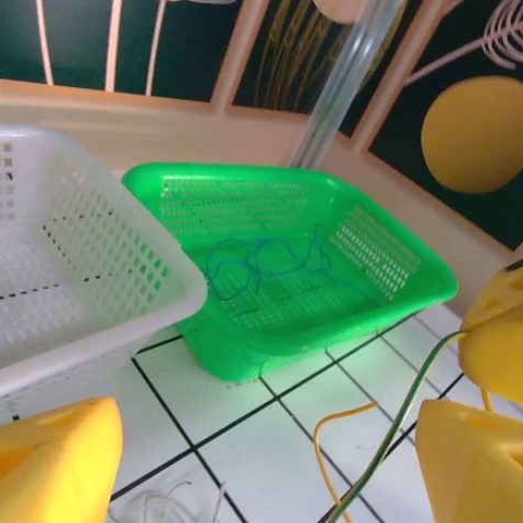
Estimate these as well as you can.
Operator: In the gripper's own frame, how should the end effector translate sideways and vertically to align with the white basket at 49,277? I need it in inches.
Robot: left by 8.0in, down by 4.7in
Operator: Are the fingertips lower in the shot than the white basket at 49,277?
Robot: yes
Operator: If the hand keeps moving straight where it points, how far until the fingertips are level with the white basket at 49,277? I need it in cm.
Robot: about 28.8cm
